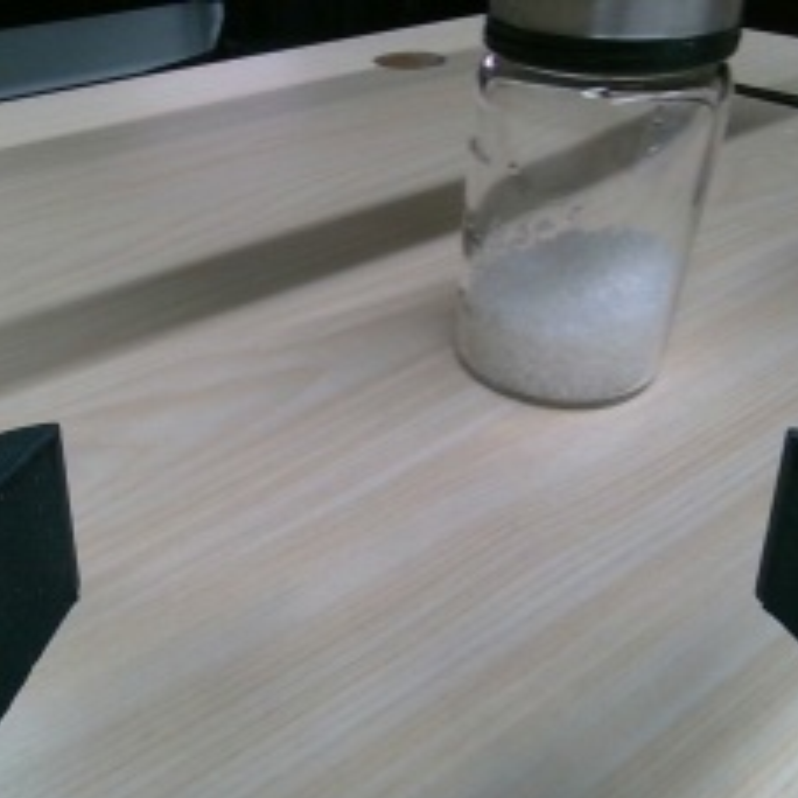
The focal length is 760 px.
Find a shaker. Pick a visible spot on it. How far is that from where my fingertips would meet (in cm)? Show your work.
Where the fingertips would meet: at (411, 471), depth ≈ 11.4 cm
Shaker: at (586, 229), depth ≈ 21.2 cm
Ahead = object depth - fingertip depth = 21.2 - 11.4 = 9.8 cm
Right of the fingertips ≈ 5.7 cm
Down from the fingertips ≈ -6.1 cm
Total distance = sqrt(ahead^2 + right^2 + down^2) = sqrt(9.8^2 + 5.7^2 + (-6.1)^2) = 12.9 cm
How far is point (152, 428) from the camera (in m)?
0.232
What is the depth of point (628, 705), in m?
0.156
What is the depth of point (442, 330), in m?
0.275
